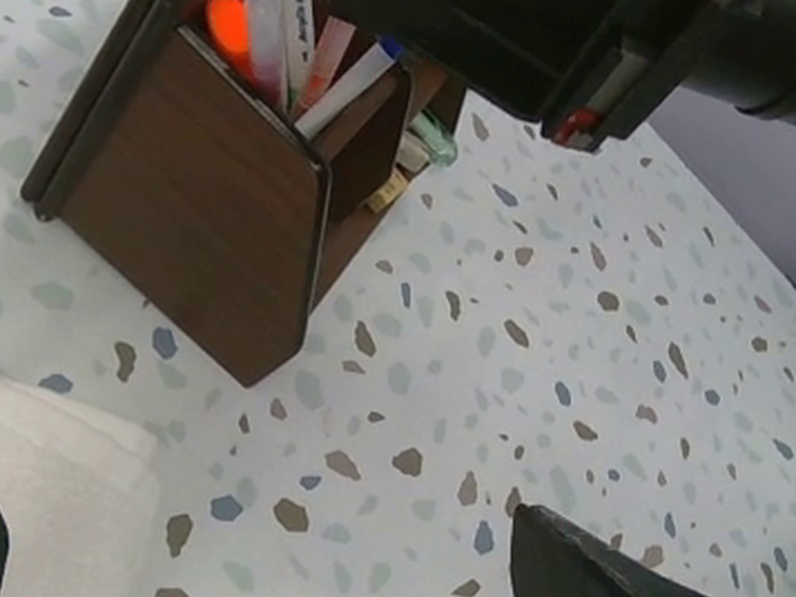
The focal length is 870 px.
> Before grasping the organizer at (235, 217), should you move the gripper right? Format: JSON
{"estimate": false}
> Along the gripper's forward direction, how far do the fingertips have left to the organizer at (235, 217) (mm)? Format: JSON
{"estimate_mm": 192}
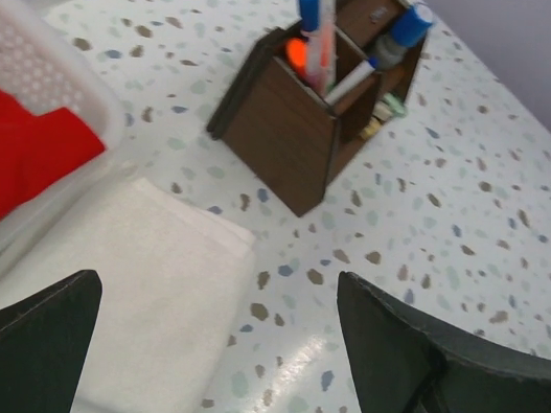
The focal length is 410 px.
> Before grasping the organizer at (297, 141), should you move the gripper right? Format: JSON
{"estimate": true}
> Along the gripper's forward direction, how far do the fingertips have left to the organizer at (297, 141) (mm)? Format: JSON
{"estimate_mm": 202}
